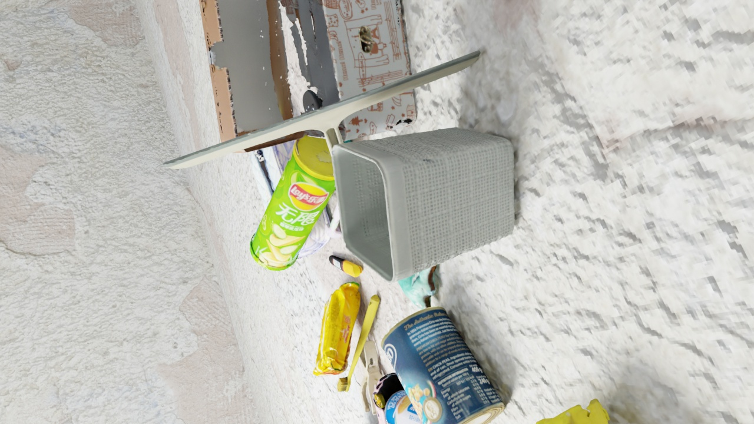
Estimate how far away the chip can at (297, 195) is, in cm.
70.7
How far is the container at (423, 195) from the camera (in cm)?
41.4
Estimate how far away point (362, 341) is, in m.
0.76
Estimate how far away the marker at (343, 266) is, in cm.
79.5
